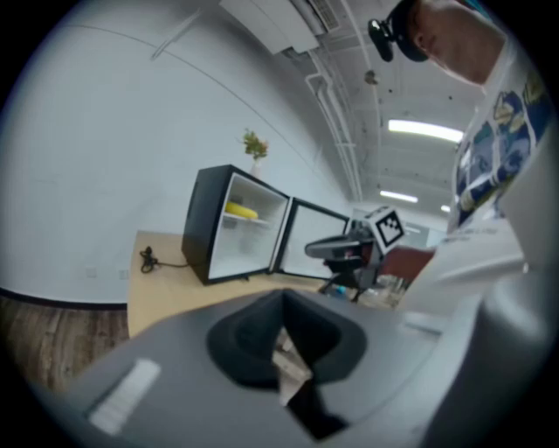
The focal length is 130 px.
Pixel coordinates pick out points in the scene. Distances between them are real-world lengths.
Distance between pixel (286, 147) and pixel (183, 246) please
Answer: About 67.3 inches
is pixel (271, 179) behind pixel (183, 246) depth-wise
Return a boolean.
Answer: True
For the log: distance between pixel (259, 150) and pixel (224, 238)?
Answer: About 21.1 inches
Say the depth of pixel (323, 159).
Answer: About 105.2 inches
